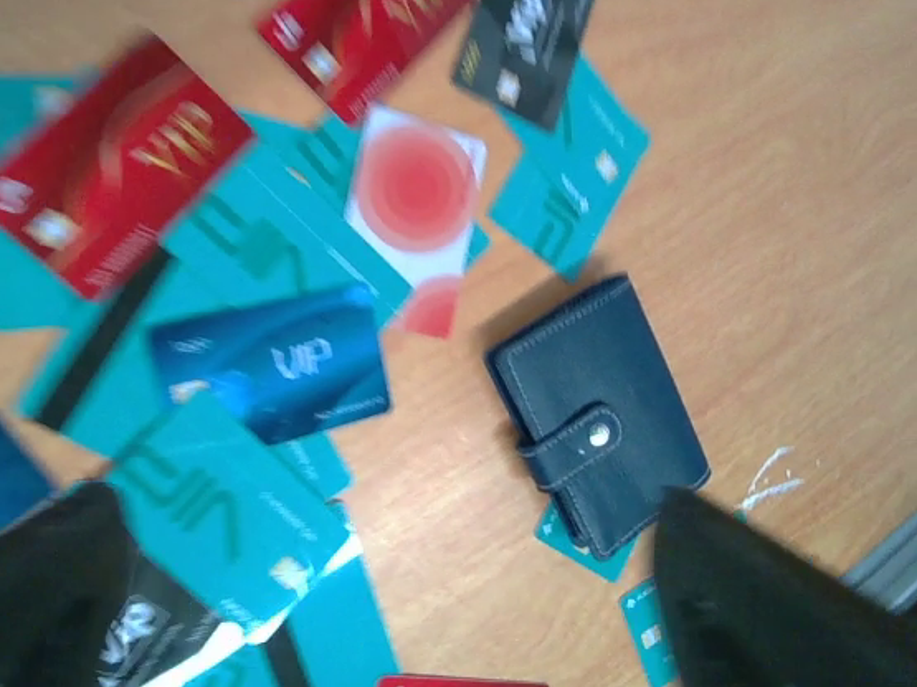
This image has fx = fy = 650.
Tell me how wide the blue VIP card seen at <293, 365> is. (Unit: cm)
approximately 5.2cm
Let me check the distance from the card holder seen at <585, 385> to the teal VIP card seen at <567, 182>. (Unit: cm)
approximately 9.0cm
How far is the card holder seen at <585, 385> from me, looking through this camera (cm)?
approximately 27.4cm
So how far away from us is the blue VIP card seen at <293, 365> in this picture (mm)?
approximately 245mm
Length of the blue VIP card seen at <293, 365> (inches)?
approximately 3.2in
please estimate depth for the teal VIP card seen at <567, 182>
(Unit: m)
approximately 0.289m
